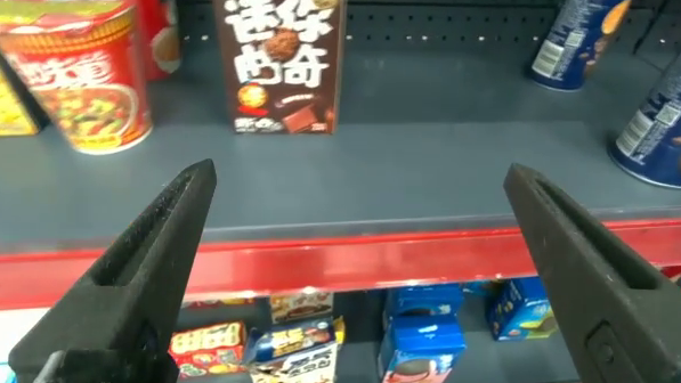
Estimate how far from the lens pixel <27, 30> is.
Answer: about 21.5 cm
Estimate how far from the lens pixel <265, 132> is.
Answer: about 31.4 cm
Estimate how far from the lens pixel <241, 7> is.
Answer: about 24.6 cm
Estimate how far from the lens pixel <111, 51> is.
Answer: about 24.5 cm
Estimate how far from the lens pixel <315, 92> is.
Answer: about 29.3 cm
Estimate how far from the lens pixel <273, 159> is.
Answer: about 29.1 cm
